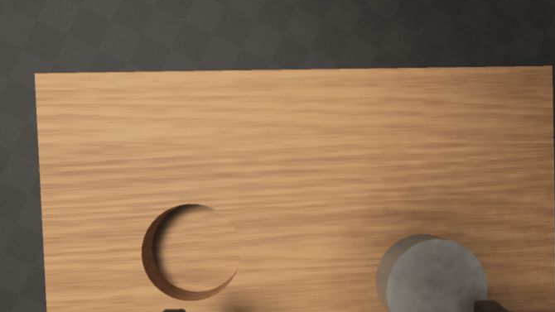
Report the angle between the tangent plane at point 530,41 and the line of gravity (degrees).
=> about 90°
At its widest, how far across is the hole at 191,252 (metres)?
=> about 0.039 m
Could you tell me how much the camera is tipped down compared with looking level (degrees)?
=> about 85°
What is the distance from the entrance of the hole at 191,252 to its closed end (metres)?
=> about 0.013 m
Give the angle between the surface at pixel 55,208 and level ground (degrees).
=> about 0°
